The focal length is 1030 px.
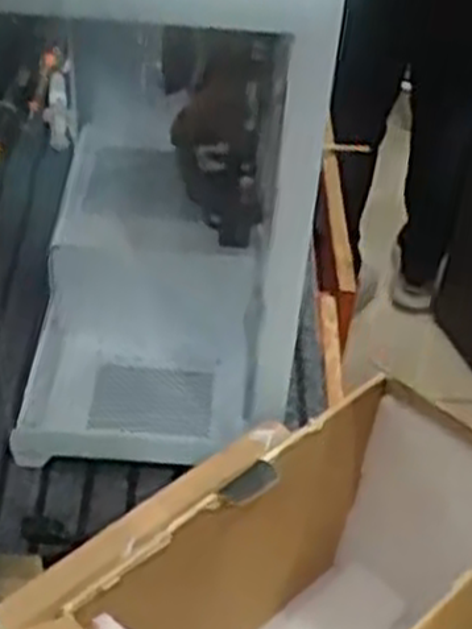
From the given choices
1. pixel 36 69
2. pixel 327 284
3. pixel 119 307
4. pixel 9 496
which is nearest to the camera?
pixel 9 496

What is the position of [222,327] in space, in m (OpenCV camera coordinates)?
(-0.012, 0.012, 0.912)

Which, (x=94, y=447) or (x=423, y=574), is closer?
(x=423, y=574)

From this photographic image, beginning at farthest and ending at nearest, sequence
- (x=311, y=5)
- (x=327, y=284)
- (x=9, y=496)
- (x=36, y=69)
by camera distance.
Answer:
(x=36, y=69) → (x=327, y=284) → (x=9, y=496) → (x=311, y=5)

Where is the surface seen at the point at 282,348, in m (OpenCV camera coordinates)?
(0.034, 0.025, 0.753)

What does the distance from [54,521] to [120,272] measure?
222 mm

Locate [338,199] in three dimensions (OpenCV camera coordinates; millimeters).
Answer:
(119, -131, 1235)

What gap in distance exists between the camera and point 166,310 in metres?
0.906

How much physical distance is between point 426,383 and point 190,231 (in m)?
1.307

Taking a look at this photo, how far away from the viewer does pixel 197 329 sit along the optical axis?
0.915 m

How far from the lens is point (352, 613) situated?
70.9cm

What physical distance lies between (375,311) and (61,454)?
4.810 feet

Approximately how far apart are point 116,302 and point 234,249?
115mm

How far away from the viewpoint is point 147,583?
25.99 inches

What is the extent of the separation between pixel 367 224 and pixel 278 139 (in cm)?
156.1

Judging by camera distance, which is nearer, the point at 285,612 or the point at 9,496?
the point at 285,612

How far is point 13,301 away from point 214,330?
256mm

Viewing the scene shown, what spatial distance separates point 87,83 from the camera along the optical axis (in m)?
1.012

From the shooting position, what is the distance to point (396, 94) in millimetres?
2357

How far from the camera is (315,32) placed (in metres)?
0.588

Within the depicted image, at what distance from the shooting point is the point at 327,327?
1.030m

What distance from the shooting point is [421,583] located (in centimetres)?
70.9

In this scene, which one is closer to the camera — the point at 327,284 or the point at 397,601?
the point at 397,601
